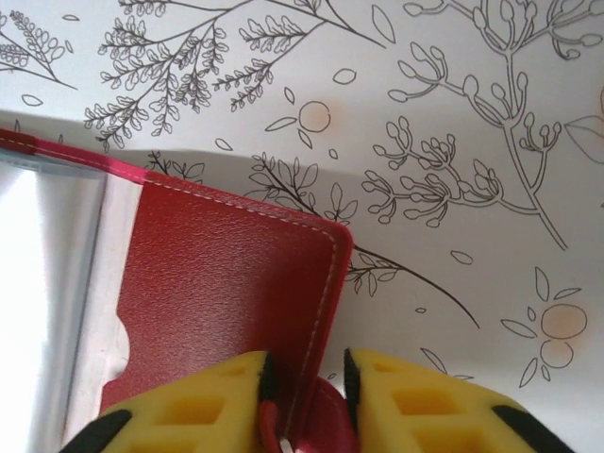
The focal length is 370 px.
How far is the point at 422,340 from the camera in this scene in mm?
111

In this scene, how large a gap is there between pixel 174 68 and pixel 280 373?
9.3cm

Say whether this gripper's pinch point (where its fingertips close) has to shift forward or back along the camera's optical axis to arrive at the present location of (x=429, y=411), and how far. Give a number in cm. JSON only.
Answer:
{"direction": "back", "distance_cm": 2.2}

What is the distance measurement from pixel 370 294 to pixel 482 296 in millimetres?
33

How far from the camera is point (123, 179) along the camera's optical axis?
0.364ft

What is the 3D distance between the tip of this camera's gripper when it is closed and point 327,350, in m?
0.021

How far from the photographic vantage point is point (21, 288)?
11.5 centimetres

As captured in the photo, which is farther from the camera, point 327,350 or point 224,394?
point 327,350

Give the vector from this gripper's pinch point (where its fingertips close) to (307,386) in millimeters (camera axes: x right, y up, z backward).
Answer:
(-1, -9, -9)

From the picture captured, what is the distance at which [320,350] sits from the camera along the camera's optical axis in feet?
0.334

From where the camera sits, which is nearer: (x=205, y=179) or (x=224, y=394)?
(x=224, y=394)

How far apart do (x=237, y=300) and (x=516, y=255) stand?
0.268 ft

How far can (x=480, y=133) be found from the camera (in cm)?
10.2

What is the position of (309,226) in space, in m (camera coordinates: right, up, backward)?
(0.001, 0.000, -0.102)

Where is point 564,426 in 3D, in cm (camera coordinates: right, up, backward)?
(7.9, -6.1, -11.0)

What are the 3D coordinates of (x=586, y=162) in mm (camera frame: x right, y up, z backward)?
(78, 18, -101)

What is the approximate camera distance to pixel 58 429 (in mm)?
125

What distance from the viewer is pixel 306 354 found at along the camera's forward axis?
101 millimetres

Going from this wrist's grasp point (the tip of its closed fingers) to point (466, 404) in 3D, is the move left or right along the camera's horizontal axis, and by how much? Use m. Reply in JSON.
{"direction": "right", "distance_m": 0.027}

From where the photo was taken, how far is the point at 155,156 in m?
0.110

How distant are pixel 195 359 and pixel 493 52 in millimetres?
123

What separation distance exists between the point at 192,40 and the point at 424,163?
0.075 meters

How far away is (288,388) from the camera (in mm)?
102

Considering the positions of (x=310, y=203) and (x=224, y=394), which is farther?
(x=310, y=203)

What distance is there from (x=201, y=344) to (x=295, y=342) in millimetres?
31
